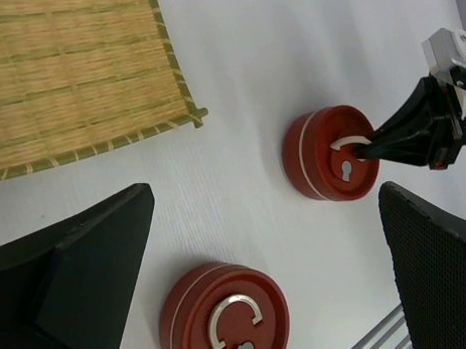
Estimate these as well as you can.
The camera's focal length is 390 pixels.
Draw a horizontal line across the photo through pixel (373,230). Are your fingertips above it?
yes
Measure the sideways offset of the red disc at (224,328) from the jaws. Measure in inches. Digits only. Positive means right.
-1.3
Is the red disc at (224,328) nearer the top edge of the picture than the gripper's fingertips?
no
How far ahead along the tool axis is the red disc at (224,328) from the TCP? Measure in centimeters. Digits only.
1.7
